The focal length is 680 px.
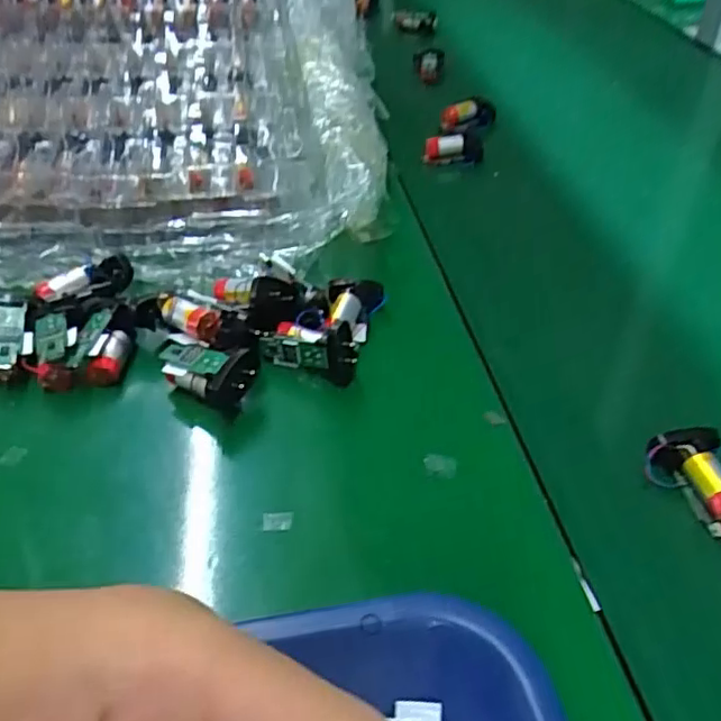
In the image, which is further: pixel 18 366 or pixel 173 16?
pixel 173 16

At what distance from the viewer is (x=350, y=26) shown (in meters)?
0.596

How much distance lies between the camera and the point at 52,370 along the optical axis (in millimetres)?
341

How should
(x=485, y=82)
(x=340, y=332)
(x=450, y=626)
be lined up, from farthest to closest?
(x=485, y=82) → (x=340, y=332) → (x=450, y=626)

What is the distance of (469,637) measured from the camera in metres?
0.227

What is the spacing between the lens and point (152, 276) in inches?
16.95

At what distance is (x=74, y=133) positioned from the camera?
0.447 metres

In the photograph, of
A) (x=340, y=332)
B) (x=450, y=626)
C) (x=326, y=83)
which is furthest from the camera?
(x=326, y=83)

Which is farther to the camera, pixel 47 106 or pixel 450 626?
pixel 47 106

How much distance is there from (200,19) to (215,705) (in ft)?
2.024

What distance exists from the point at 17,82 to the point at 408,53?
45.0 centimetres

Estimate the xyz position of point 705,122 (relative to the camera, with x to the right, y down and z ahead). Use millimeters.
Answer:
(391, -269, 770)

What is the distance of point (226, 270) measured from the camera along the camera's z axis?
0.423m

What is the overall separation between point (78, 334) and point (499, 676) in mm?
262

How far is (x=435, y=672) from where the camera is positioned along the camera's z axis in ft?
0.758

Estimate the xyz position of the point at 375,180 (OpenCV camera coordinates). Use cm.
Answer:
(1.1, -12.6, 47.7)

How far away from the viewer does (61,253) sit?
41.3 cm

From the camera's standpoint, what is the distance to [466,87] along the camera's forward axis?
0.736 meters

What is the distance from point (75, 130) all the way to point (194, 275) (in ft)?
0.426

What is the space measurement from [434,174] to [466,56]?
0.804ft

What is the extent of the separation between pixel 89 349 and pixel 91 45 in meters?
0.324

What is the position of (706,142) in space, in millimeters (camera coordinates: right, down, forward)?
(401, -253, 786)

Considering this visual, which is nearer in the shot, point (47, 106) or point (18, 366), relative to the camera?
point (18, 366)
